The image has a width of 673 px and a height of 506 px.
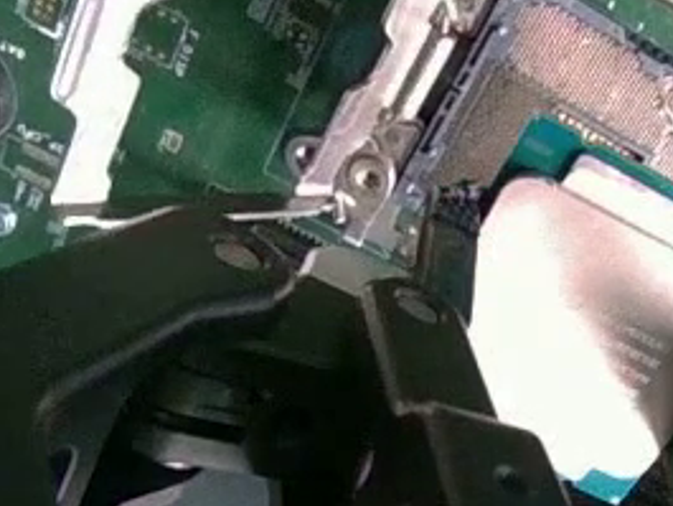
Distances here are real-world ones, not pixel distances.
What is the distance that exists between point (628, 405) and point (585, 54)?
69mm

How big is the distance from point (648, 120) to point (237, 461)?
0.376 feet

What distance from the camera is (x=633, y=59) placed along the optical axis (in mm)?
183

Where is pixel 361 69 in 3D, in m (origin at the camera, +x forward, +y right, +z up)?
(0.198, 0.005, 0.034)

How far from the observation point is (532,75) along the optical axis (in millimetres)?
187

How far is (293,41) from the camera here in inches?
7.82

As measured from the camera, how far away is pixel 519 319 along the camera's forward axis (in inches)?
5.66

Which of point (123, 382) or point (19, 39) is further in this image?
point (19, 39)

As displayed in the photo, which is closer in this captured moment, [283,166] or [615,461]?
[615,461]

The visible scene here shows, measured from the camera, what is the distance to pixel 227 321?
102mm

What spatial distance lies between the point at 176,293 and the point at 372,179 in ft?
0.345

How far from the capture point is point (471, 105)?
0.191 m

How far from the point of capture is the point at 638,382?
146mm

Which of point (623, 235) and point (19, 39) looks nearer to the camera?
point (623, 235)

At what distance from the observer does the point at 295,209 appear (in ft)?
0.623

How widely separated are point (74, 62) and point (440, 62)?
2.73 inches

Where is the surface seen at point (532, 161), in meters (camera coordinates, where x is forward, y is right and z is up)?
(0.139, 0.027, 0.013)

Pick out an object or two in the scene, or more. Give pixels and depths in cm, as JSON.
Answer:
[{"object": "cpu cover", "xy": [191, 8], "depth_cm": 20.0}]
